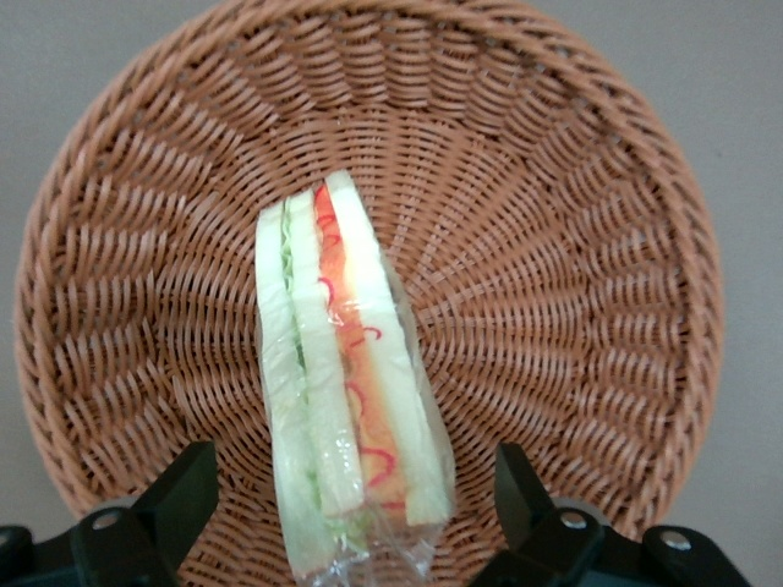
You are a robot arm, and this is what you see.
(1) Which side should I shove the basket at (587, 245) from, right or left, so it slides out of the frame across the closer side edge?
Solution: left
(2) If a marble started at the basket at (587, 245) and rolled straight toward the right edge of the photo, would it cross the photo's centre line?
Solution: no
